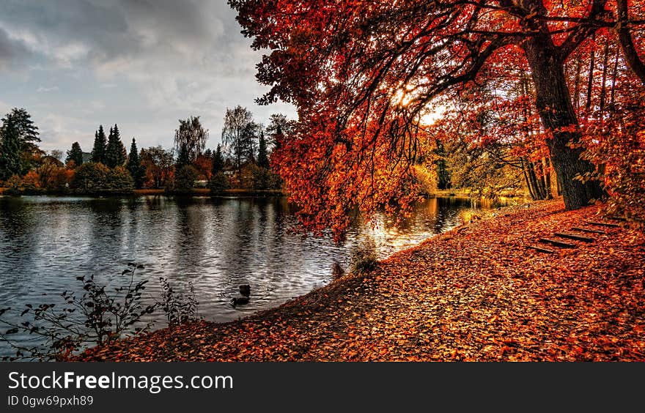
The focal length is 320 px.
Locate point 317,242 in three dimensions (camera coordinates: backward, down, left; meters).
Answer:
(-20.12, 2.21, 0.34)

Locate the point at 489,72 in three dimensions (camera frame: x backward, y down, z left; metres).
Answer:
(-14.91, -6.16, -7.68)

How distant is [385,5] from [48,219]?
34.4 m

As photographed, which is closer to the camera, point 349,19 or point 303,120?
point 349,19

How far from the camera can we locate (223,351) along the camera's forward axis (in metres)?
6.04

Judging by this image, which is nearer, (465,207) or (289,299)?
(289,299)

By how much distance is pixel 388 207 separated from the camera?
400 inches

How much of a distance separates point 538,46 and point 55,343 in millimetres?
14726

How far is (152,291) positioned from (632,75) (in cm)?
2018

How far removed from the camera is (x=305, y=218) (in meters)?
8.46

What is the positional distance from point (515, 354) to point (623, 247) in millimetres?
5101

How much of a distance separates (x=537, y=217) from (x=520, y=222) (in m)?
0.65

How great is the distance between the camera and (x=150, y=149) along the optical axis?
3142 inches

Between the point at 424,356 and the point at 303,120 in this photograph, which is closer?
the point at 424,356

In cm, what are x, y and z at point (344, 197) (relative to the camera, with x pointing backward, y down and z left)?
(-896, -25, -62)

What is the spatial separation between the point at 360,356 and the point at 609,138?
193 inches

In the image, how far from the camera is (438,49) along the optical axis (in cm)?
777

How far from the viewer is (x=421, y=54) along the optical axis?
7.77 metres

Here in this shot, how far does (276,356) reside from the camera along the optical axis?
557 cm

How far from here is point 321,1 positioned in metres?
6.09
